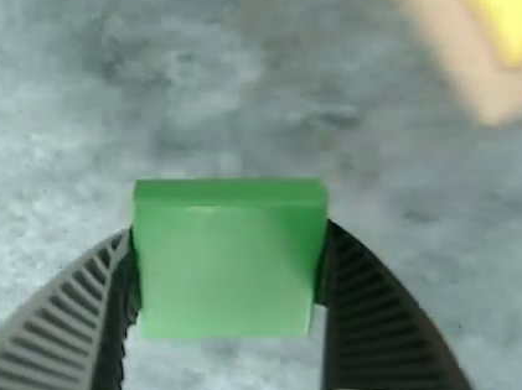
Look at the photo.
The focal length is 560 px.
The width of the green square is 3.8 cm.
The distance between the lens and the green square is 12.2 cm.
